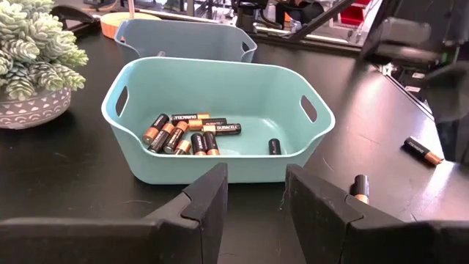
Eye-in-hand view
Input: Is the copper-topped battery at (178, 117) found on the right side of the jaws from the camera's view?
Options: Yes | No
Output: No
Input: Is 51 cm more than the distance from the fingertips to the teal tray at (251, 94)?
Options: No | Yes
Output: Yes
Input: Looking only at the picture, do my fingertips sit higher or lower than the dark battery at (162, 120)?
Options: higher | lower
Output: lower
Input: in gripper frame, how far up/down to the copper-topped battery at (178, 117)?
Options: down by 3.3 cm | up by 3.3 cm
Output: down by 3.3 cm
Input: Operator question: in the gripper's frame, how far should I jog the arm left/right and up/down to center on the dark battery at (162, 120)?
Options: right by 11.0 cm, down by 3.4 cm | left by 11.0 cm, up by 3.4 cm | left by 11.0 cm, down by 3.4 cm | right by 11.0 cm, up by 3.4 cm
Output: left by 11.0 cm, down by 3.4 cm
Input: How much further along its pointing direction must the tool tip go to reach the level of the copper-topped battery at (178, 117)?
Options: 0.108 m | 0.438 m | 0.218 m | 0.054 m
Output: 0.218 m
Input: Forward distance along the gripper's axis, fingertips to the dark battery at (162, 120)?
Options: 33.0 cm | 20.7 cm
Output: 20.7 cm
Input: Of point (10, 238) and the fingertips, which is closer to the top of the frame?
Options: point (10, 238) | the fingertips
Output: the fingertips
